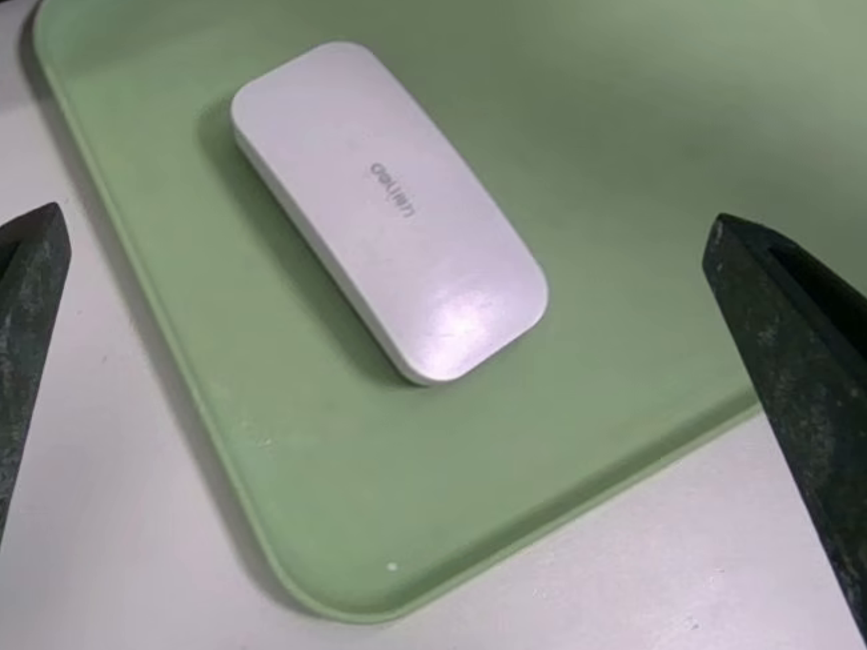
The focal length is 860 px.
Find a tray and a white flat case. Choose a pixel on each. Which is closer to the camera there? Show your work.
Tray: pixel (666, 112), depth ≈ 36.0 cm
White flat case: pixel (386, 207), depth ≈ 29.4 cm
Depths: 29.4 < 36.0
Closer to the camera: white flat case
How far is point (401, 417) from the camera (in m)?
0.30
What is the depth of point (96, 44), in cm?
34.1
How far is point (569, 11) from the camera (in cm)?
37.3
